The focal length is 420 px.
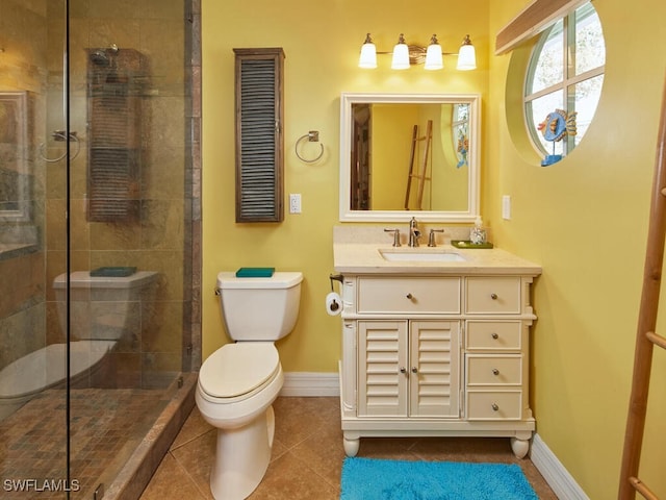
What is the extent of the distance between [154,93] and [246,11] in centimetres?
68

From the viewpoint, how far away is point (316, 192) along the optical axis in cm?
238

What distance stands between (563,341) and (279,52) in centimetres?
190

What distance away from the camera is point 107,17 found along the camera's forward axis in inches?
74.7

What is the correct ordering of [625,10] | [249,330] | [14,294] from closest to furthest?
[625,10], [14,294], [249,330]

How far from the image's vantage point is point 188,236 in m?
2.38

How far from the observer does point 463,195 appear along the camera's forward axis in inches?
94.0

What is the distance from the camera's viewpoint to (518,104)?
212 cm

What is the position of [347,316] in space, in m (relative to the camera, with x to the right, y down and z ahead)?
(0.06, 0.28, 1.77)

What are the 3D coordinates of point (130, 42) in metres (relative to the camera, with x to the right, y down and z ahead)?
(-0.97, -0.99, 2.01)

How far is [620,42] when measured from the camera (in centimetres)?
130

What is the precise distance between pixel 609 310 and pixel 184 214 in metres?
2.02

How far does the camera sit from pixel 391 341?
5.85 feet

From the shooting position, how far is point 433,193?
237cm

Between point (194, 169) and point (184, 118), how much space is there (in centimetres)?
28

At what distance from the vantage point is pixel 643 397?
1.05 meters

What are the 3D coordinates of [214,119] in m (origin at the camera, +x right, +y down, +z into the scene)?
(-0.66, -0.73, 2.34)

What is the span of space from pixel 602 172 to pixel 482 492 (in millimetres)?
1259

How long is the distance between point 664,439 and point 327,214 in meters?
1.71

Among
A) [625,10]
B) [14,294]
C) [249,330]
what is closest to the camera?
[625,10]

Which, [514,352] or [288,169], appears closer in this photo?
[514,352]

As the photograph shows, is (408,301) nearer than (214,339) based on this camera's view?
Yes
